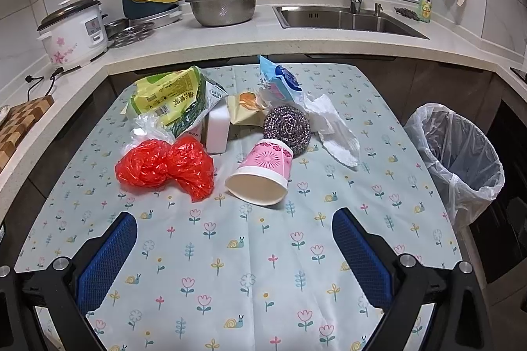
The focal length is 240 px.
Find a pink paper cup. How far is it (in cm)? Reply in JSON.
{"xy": [261, 180], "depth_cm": 28.1}
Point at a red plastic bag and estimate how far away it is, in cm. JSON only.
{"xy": [148, 164], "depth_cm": 32.4}
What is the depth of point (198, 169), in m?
0.318
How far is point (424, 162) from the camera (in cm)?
31.8
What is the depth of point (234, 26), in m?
0.746
